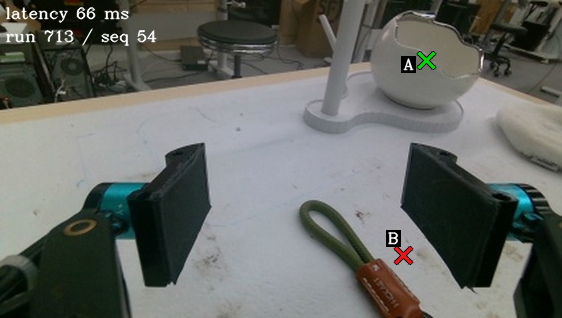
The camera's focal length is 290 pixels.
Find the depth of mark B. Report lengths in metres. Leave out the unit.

0.201

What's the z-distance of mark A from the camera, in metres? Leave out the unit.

0.319

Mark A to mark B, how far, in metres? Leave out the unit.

0.227

